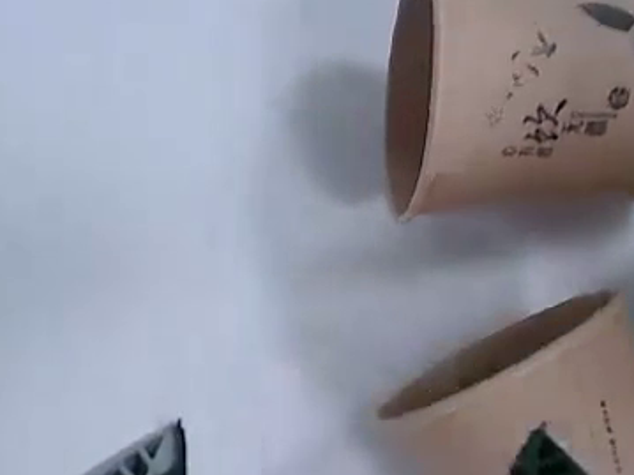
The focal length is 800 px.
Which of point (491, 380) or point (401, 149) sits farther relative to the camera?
point (401, 149)

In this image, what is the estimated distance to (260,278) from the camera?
0.27 metres

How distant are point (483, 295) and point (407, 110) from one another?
65 mm

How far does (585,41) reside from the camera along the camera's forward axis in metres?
0.22

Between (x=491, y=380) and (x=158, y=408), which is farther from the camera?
(x=158, y=408)

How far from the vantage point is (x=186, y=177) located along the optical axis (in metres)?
0.28

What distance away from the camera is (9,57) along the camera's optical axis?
29.0 cm

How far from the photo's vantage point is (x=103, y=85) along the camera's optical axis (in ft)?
0.94

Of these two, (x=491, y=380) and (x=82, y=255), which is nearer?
(x=491, y=380)

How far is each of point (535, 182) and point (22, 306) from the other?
17.1cm

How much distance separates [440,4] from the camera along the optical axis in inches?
8.34

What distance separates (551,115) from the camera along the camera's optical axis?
0.22 metres

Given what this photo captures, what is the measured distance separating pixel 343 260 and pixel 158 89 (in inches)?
3.57

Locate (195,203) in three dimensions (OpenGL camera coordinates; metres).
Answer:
(-0.042, 0.012, -0.276)

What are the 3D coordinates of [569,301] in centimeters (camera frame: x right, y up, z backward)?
(7.6, -2.0, -25.2)

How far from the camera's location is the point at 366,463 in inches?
9.98

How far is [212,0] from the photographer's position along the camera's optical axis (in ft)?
0.96

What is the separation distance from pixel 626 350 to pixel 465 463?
0.05 meters

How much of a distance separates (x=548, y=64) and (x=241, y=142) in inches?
4.23

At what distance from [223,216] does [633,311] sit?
0.445 ft

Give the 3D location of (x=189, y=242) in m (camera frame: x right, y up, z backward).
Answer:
(-0.044, -0.002, -0.272)
